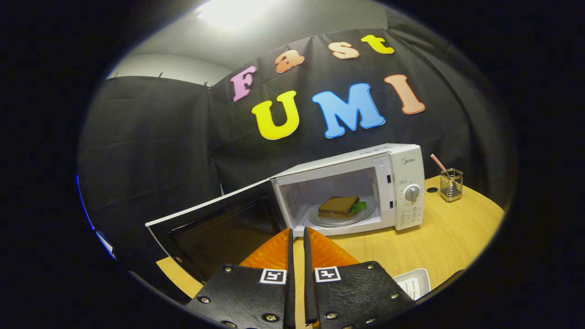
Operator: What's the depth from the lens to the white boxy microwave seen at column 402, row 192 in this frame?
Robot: 27.2 cm
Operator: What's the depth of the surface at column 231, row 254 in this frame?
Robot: 25.3 cm
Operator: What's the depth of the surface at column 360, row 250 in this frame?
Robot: 29.5 cm
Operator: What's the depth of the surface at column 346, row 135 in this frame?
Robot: 71.5 cm
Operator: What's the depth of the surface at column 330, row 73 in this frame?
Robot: 67.9 cm
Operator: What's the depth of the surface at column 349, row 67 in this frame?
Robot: 62.6 cm
